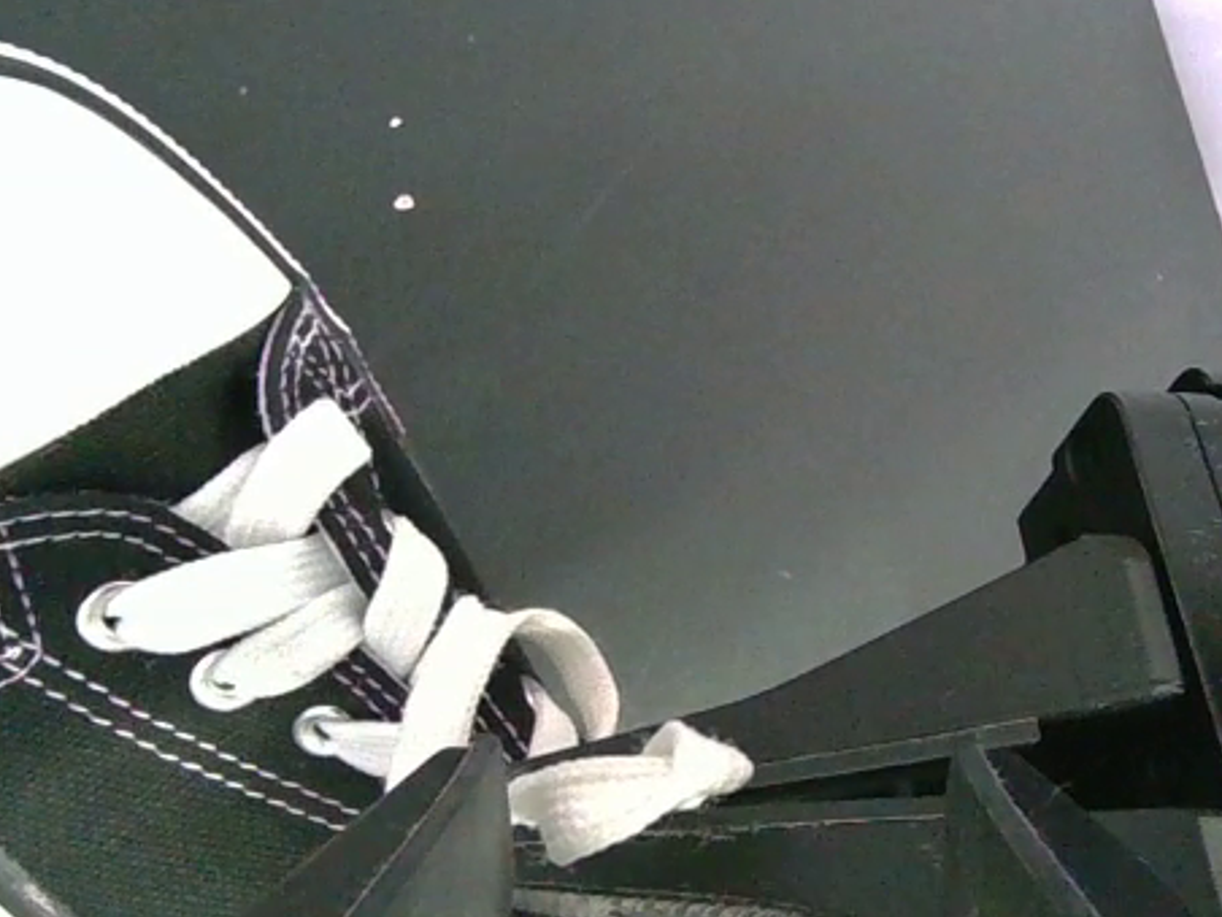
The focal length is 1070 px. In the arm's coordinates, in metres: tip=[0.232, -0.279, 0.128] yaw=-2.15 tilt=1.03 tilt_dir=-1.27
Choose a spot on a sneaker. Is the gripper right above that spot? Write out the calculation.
Sneaker: pixel (171, 618)
Spot straight below the gripper: (531, 793)
Error right in the picture ≈ -0.024 m
Error up in the picture ≈ 0.020 m
Picture right, in the arm's axes = (cos(yaw), sin(yaw)) = (cos(-2.15), sin(-2.15)) = (-0.547, -0.837)
Picture up, in the arm's axes = (-sin(yaw), cos(yaw)) = (0.837, -0.547)
Move = error right · picture right + error up · picture up = -0.024 · (-0.547, -0.837) + 0.020 · (0.837, -0.547) = (0.030, 0.009) m
Goal = tip + move = (0.232, -0.279) + (0.030, 0.009) = (0.262, -0.270) m
Distance to move = √(0.030² + 0.009²) = 0.031 m
Lined up (within 0.02 m)? 0.031 ≥ 0.02, so no
